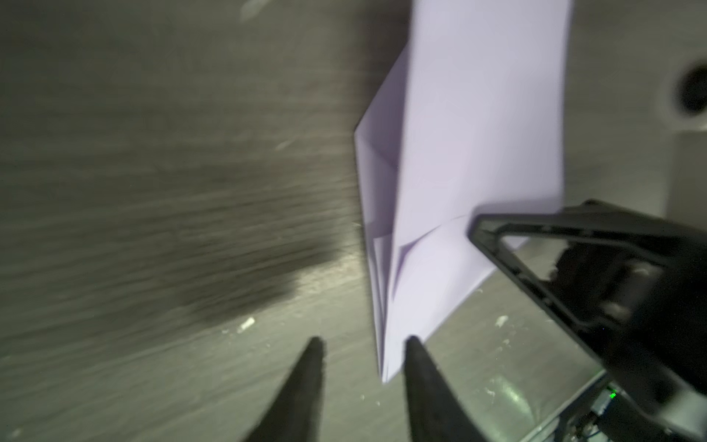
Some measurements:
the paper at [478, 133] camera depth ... 11.9 cm.
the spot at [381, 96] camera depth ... 10.2 cm.
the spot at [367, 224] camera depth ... 11.7 cm.
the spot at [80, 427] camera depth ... 8.7 cm.
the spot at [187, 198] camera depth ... 8.3 cm.
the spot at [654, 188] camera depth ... 27.9 cm.
